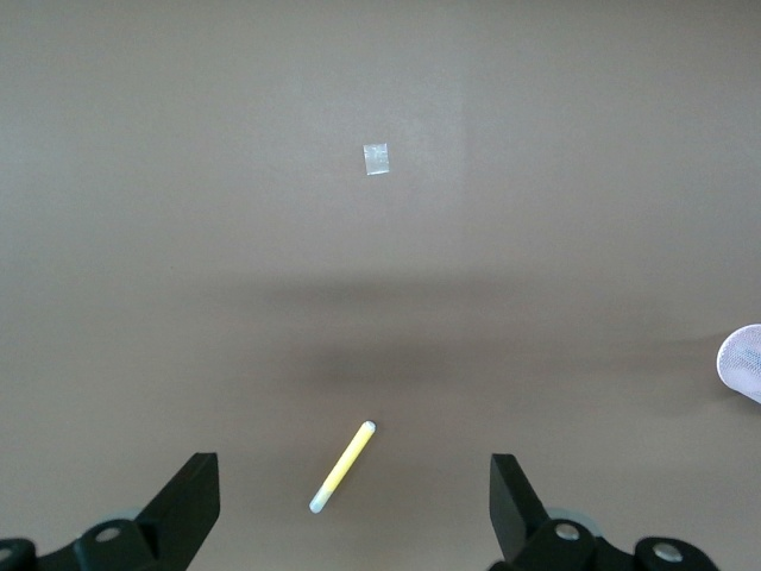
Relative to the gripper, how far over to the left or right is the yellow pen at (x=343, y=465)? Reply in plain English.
The left/right displacement of the yellow pen at (x=343, y=465) relative to the tool tip is 39 millimetres to the left.
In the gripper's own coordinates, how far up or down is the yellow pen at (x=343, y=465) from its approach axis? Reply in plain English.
Seen from the wrist camera, the yellow pen at (x=343, y=465) sits off the gripper axis vertically, at 175 millimetres down.
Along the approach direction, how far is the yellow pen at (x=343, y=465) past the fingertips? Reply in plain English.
In the gripper's forward direction, the gap from the tips to the yellow pen at (x=343, y=465) measures 361 millimetres.
